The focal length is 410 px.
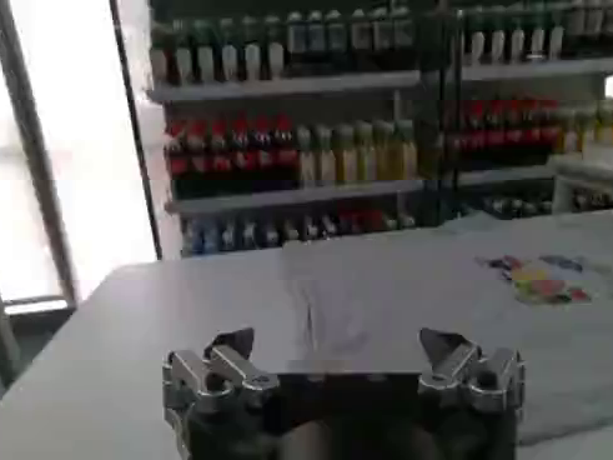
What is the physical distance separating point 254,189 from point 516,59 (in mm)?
1024

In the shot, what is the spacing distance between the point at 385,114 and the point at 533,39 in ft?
1.927

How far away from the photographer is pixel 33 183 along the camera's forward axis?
1.892 metres

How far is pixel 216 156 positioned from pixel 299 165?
0.275 m

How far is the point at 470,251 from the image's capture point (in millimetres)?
602

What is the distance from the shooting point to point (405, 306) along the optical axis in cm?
46.4

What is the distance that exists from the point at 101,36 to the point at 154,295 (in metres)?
1.727

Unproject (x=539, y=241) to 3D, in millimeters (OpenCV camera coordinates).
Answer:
(356, 18, 619)

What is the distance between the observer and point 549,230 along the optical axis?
0.664 m

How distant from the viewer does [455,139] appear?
4.268 feet

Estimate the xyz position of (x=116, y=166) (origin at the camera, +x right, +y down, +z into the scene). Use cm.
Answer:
(-90.1, -29.9, 197.1)

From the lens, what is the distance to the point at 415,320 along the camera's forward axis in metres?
0.433

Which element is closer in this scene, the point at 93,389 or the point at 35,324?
the point at 93,389

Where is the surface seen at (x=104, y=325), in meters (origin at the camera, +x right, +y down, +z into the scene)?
(-0.234, 0.111, 0.477)

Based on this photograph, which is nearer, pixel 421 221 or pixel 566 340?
pixel 566 340

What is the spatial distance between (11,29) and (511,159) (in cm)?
207.9

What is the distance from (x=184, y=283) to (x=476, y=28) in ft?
4.421

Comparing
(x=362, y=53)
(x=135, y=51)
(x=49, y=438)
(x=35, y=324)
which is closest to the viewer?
(x=49, y=438)

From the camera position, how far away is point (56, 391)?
0.368 m

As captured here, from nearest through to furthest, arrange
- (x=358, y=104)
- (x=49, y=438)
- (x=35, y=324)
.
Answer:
(x=49, y=438) → (x=358, y=104) → (x=35, y=324)

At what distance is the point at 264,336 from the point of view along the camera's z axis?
16.87 inches

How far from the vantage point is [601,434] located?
0.274 meters
